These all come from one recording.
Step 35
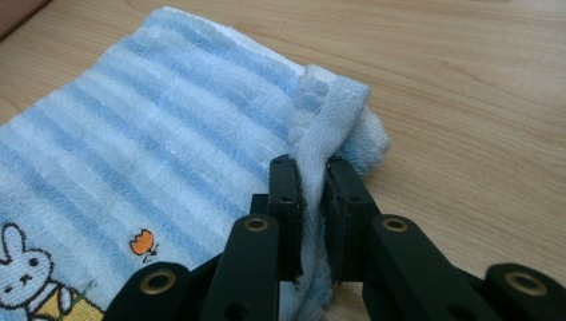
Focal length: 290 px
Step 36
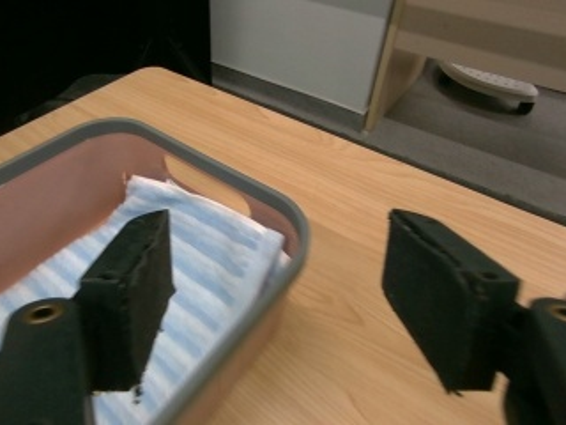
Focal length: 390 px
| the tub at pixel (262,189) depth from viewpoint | 9.0 inches |
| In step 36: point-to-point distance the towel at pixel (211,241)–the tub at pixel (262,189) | 2.0 inches |
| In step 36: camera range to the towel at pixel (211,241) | 9.8 inches |
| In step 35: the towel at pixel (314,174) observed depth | 3.4 inches |
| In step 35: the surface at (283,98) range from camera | 4.7 inches |
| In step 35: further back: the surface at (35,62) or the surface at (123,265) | the surface at (35,62) |
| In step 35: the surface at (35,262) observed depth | 3.9 inches |
